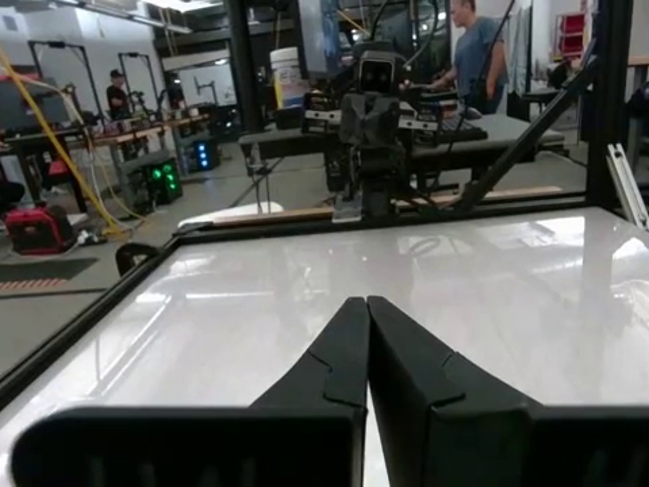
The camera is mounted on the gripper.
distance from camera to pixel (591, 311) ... 44.0 centimeters
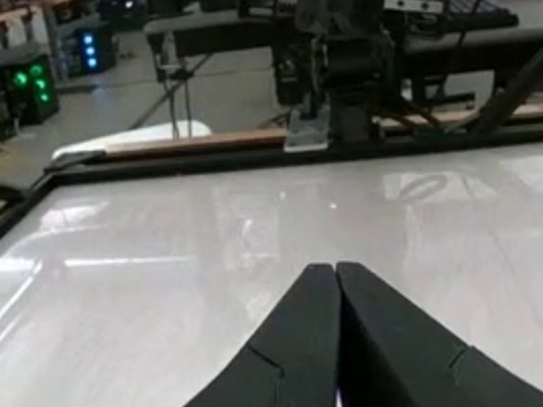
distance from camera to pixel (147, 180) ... 80.3 centimeters
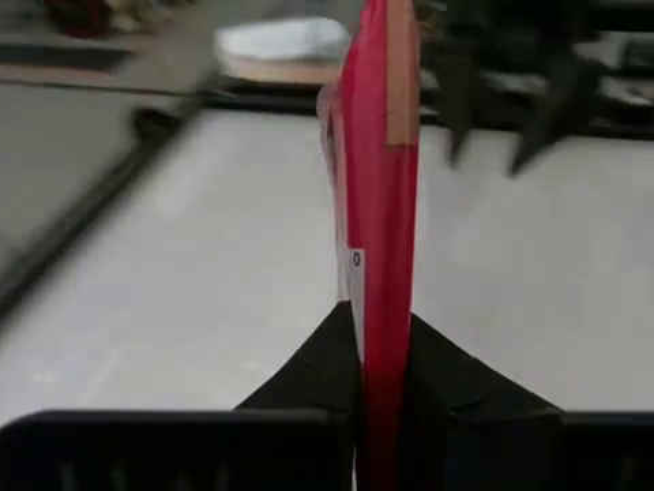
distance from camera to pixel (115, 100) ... 285.4 centimeters
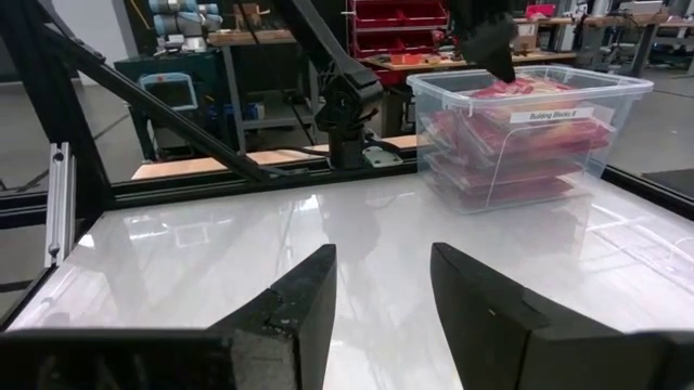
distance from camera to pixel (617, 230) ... 39.2 centimeters
